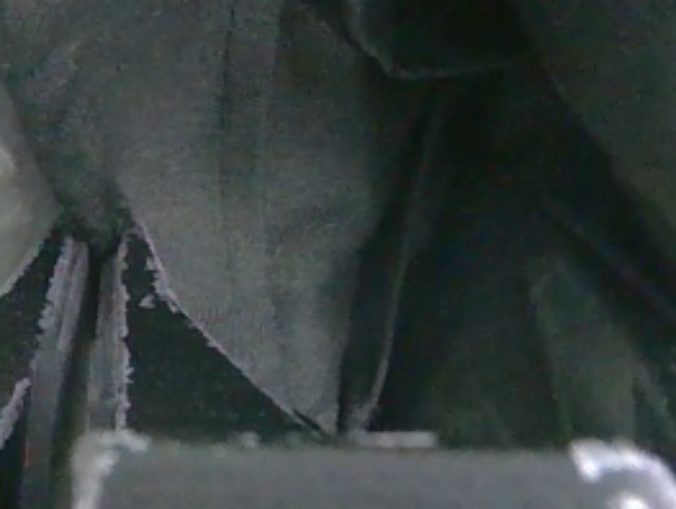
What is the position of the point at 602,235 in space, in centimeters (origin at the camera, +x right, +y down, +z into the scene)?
(3.7, -0.3, 15.5)

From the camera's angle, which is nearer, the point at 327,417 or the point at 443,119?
the point at 443,119

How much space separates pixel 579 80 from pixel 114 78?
0.060 metres

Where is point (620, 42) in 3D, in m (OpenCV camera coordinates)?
(0.034, -0.026, 0.127)

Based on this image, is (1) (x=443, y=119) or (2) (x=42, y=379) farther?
(1) (x=443, y=119)

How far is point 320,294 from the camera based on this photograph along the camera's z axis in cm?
19.2

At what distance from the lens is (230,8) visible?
13.8 centimetres

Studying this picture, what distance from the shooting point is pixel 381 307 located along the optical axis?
0.651ft

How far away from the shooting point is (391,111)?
0.178 meters

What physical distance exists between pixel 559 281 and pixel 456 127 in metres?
0.037

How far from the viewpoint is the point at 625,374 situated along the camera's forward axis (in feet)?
0.467

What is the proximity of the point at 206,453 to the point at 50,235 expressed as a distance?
3.96 inches

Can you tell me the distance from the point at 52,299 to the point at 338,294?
9.6 cm

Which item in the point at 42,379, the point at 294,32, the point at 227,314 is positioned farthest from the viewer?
the point at 227,314

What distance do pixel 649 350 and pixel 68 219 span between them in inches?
3.06

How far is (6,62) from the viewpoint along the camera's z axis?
0.378 feet

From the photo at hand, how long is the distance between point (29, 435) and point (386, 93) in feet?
0.365

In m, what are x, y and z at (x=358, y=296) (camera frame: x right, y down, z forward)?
(0.003, 0.008, 0.200)

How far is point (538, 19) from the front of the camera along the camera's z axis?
0.455 ft

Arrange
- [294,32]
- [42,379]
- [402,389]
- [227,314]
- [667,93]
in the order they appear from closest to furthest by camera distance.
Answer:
[42,379] → [667,93] → [294,32] → [227,314] → [402,389]

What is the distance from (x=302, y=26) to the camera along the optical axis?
0.152 m

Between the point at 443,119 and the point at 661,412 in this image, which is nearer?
the point at 661,412

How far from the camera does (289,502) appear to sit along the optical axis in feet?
0.110
